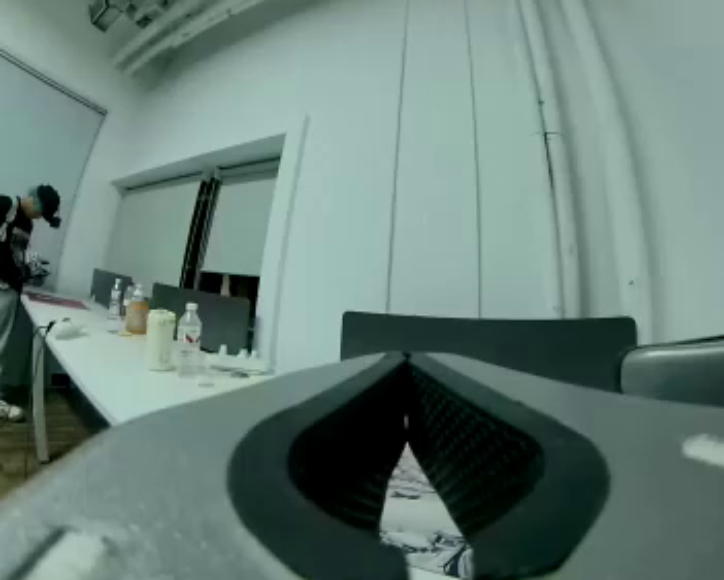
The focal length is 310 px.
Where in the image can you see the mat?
(428, 521)

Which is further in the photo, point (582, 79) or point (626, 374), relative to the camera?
point (582, 79)

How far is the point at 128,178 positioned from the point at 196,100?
2.978 ft

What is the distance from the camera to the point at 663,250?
0.679 metres

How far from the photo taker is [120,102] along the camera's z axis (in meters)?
2.118

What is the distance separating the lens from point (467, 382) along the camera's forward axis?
94 mm

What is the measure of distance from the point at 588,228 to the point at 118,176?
321.2 cm

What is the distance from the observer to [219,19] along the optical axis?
4.979 ft

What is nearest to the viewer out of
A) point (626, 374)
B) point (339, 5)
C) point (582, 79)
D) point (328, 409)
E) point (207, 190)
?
point (328, 409)

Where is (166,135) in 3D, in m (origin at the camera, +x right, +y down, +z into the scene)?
(-1.488, -1.044, 1.931)

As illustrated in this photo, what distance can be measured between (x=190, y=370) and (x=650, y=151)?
1600mm

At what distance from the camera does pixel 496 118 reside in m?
0.894

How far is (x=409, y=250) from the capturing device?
1.026 metres

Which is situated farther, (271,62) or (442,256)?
(271,62)

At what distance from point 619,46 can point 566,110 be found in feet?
1.366

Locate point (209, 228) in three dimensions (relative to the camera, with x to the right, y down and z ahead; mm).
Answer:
(-930, -337, 1792)

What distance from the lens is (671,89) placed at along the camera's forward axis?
0.571 metres

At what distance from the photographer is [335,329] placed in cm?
114.0
